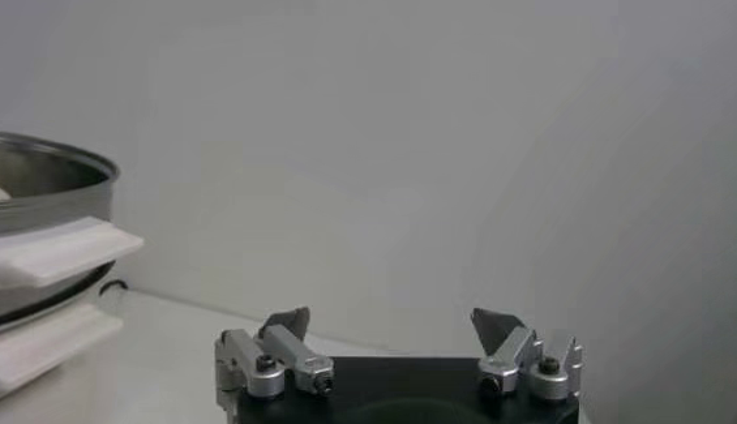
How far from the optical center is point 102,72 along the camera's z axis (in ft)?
1.858

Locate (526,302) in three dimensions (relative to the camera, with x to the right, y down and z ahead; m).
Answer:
(0.195, 0.111, 0.524)

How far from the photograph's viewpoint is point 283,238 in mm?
567

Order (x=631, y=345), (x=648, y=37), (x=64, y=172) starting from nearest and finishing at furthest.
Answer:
1. (x=64, y=172)
2. (x=648, y=37)
3. (x=631, y=345)

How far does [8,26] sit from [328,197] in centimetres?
48.6

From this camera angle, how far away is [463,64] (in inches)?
19.21

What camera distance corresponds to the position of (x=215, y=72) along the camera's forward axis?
545mm

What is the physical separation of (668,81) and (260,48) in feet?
1.525

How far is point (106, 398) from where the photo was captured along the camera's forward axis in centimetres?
40.7

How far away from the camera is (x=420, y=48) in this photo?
0.495 m

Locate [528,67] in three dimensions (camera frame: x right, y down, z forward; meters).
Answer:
(0.179, -0.161, 0.474)

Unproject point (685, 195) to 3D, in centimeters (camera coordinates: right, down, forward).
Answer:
(35.1, -1.9, 46.6)

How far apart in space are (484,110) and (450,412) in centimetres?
41.5

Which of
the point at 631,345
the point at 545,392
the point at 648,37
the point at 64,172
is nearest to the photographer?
the point at 545,392

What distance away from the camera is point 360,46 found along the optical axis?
1.667 ft

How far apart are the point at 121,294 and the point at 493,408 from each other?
603 mm

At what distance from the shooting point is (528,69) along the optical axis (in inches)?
18.68

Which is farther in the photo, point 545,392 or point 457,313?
point 457,313

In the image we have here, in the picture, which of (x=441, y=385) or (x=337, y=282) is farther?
(x=337, y=282)

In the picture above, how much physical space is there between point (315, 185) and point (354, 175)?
0.173 ft

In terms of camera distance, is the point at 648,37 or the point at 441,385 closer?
the point at 441,385

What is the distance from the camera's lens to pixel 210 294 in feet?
1.968

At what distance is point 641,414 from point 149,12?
79.9cm
